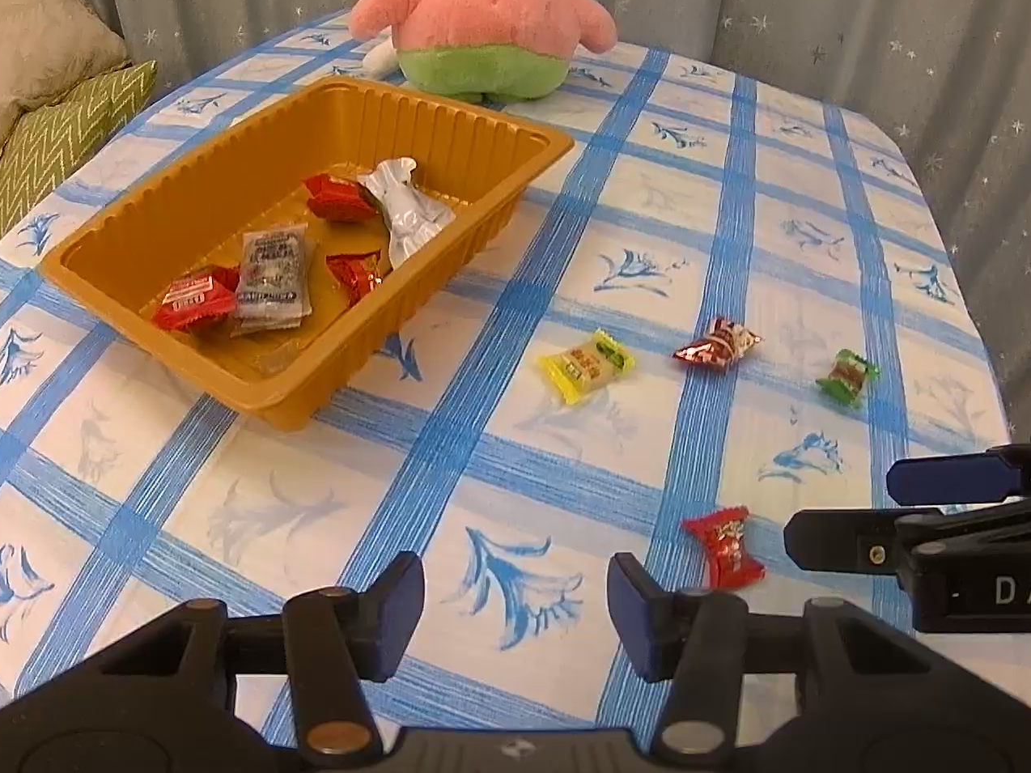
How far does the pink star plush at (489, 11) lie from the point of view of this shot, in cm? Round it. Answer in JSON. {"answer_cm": 41}
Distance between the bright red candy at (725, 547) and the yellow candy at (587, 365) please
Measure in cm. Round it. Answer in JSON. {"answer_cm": 12}
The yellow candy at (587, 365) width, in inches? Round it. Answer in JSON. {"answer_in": 1}
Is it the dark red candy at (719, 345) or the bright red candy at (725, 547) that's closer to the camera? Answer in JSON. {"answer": "bright red candy"}
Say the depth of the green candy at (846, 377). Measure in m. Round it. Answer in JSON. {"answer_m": 0.31}
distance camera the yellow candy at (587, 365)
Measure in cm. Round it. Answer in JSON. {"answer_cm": 30}
